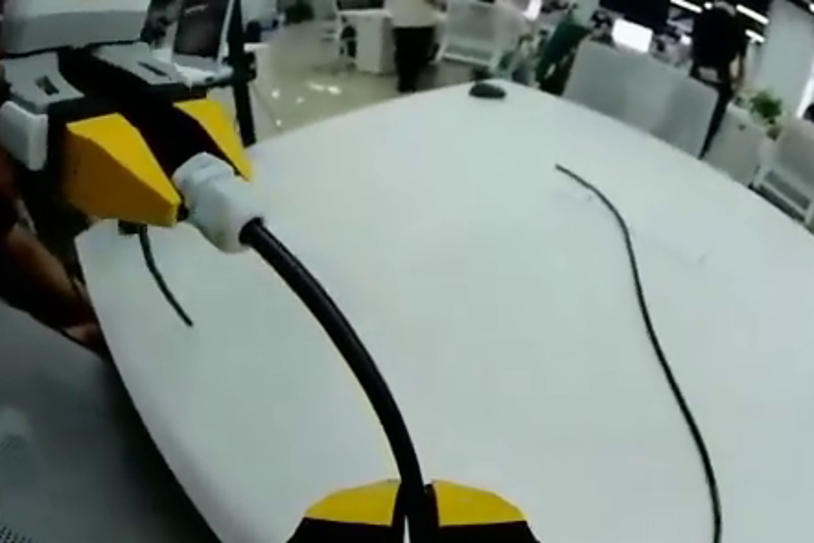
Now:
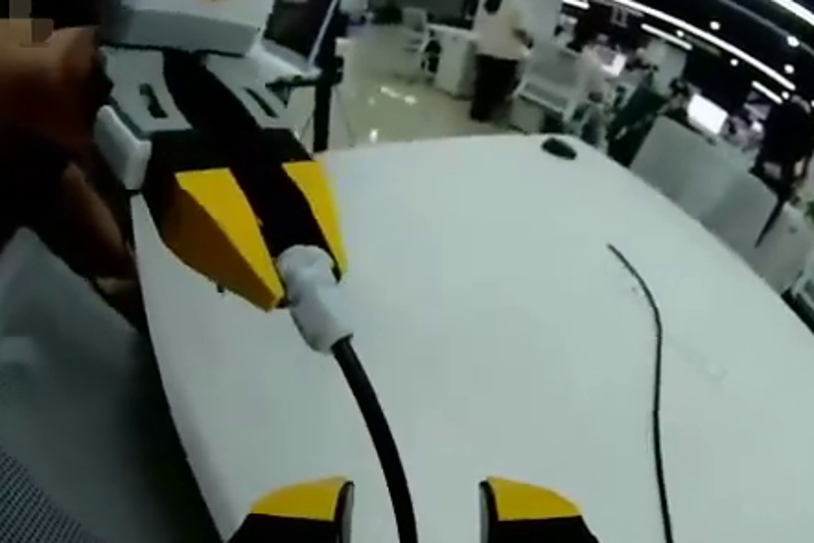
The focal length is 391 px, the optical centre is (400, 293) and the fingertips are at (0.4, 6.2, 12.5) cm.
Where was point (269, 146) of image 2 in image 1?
[161, 95]
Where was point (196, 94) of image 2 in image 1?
[87, 73]
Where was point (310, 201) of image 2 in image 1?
[204, 125]
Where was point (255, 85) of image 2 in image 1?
[145, 58]
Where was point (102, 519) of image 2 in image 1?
out of view
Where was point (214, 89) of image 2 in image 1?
[105, 68]
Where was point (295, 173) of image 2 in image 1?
[187, 108]
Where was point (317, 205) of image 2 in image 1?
[213, 129]
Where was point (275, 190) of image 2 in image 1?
[167, 123]
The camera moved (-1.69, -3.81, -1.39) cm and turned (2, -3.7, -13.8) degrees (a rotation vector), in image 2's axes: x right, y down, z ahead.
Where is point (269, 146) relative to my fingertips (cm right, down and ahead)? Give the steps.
In image 1: (161, 95)
Lens distortion: too large to triangulate
Depth ≈ 13.6 cm
Right of the camera ≈ -5.0 cm
Down from the camera ≈ -5.6 cm
Offset = (right, down, depth) - fingertips = (-5.0, -5.6, 13.6) - (0.4, 6.2, 12.5) = (-5.4, -11.8, 1.1) cm
If I closed now, would that point be between the fingertips? no
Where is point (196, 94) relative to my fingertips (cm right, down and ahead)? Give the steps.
In image 1: (87, 73)
Lens distortion: too large to triangulate
Depth ≈ 13.7 cm
Right of the camera ≈ -8.9 cm
Down from the camera ≈ -8.7 cm
Offset = (right, down, depth) - fingertips = (-8.9, -8.7, 13.7) - (0.4, 6.2, 12.5) = (-9.3, -14.9, 1.2) cm
If I closed now, would that point be between the fingertips? no
